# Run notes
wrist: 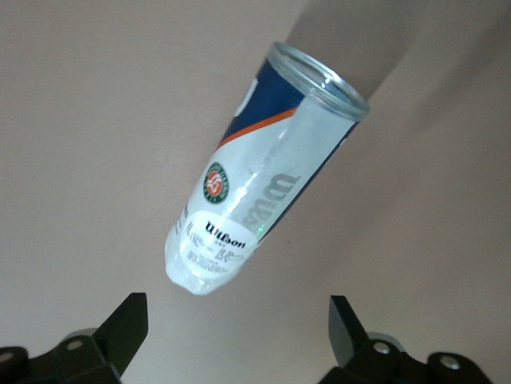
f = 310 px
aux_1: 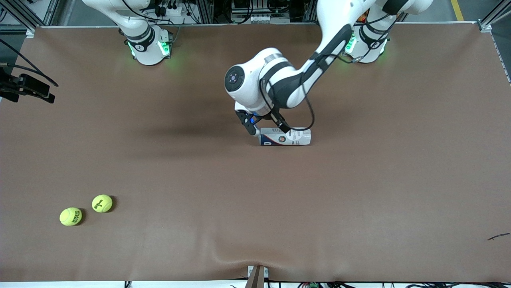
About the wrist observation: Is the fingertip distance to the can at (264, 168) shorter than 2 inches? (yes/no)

no

